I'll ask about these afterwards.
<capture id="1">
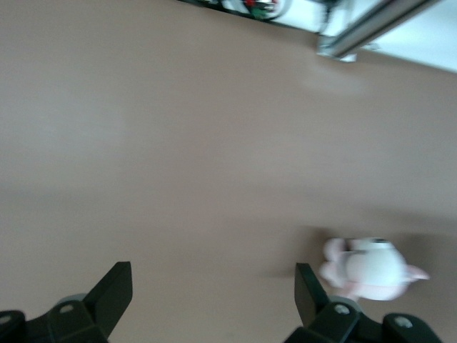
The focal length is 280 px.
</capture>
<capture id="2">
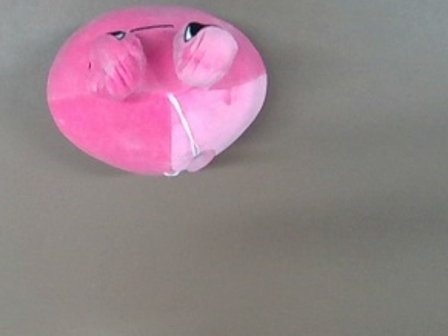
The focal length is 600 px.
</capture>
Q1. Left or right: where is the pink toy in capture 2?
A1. left

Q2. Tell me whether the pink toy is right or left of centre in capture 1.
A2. right

